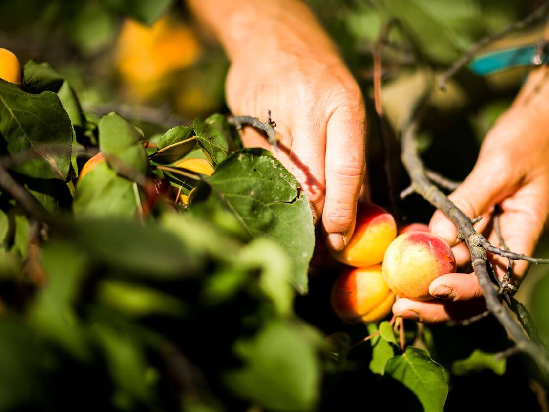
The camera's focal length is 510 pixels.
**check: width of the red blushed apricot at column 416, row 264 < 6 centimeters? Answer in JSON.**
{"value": true}

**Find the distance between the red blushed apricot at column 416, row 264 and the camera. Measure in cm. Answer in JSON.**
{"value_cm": 31.6}

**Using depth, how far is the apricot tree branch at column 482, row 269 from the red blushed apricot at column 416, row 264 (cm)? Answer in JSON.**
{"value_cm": 4.7}

